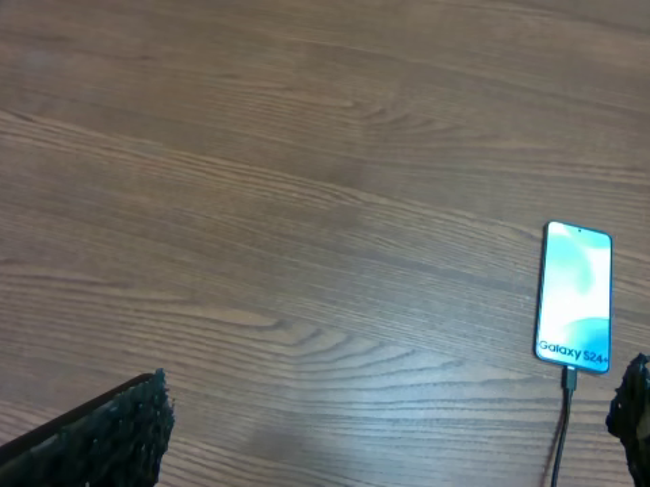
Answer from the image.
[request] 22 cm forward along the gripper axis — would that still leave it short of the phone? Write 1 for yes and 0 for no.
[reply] 1
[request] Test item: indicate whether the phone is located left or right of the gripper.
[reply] right
